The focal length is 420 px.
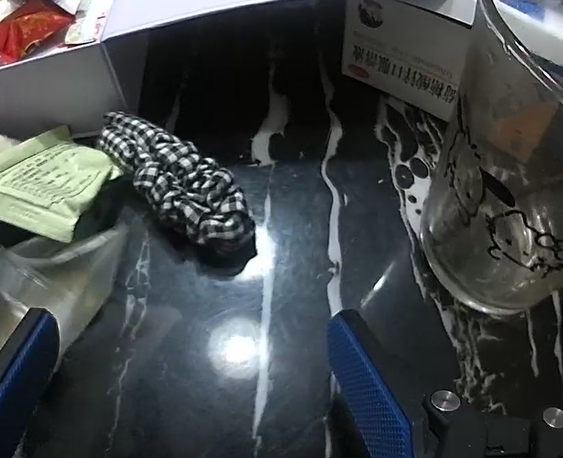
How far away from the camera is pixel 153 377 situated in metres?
0.149

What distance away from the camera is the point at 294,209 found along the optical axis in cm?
18.7

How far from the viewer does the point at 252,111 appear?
0.713 ft

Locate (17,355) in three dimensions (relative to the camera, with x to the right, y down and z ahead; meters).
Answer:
(-0.062, 0.032, 0.083)

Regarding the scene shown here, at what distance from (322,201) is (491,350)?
100 mm

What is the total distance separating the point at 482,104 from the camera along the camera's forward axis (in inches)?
3.96

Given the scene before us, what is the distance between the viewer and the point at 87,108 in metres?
0.192

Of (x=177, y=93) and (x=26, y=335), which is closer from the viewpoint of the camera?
(x=26, y=335)

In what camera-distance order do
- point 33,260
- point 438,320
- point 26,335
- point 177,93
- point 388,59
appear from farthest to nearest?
point 177,93 → point 388,59 → point 438,320 → point 33,260 → point 26,335

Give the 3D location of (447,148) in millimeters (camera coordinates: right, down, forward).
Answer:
(58, -26, 134)

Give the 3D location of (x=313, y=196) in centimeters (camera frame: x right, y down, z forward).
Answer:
(1.5, -1.4, 19.0)

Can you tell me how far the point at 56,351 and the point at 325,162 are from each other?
144 millimetres

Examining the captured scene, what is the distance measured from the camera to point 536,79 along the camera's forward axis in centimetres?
7.7

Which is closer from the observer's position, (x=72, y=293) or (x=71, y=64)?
(x=72, y=293)

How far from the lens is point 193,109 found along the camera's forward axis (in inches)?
8.61

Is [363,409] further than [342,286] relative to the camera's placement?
No

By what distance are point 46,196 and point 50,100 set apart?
0.226 feet

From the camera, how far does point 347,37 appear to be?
208 mm

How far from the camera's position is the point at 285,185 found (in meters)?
0.193

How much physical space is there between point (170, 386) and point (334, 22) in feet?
0.797

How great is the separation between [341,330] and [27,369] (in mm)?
84

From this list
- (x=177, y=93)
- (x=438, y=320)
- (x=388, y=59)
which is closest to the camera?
(x=438, y=320)

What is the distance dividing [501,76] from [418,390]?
0.245 feet
